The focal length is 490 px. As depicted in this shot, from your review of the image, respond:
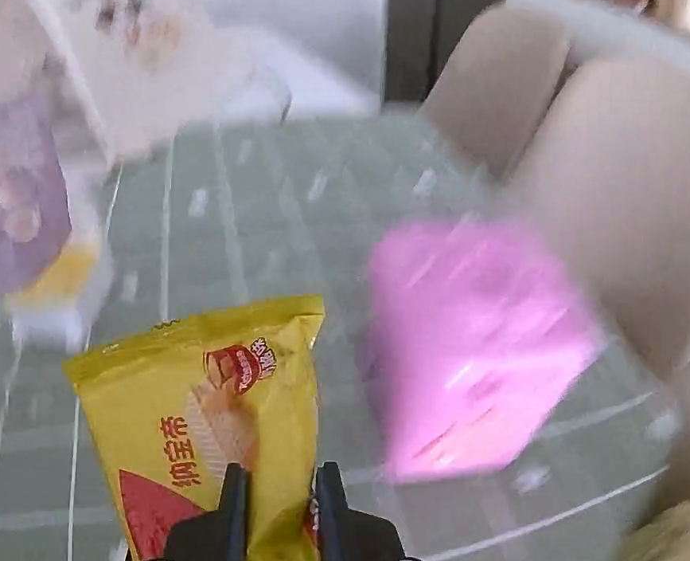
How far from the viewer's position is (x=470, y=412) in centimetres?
19.0

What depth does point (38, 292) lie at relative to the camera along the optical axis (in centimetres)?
27.2

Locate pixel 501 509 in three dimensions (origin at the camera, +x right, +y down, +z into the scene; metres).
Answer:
(0.079, 0.106, 0.210)

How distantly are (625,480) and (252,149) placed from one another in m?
0.44

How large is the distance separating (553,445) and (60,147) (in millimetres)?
599

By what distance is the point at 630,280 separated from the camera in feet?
2.47

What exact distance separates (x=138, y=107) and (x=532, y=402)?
0.52 meters

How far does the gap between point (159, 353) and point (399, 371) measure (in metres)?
0.09

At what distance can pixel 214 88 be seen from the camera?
0.65 metres

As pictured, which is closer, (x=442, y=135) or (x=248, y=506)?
(x=248, y=506)

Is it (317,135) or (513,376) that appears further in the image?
(317,135)

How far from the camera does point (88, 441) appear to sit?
22.3cm

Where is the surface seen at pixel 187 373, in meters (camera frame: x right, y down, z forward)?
(-0.039, 0.022, 0.115)

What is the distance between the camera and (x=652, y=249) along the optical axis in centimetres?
70.9

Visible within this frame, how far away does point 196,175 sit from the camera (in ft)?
1.46

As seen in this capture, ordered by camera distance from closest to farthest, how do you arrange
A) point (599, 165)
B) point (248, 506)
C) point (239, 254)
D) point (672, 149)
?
1. point (248, 506)
2. point (239, 254)
3. point (672, 149)
4. point (599, 165)

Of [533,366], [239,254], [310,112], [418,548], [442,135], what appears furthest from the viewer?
[442,135]

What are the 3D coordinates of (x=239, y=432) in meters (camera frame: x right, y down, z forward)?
(-0.025, 0.036, 0.112)

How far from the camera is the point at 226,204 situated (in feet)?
1.33

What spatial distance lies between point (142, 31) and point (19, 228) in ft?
1.66

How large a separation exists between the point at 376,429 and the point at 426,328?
0.09 metres

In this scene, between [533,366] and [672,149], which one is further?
[672,149]

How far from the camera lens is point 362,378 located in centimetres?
26.9
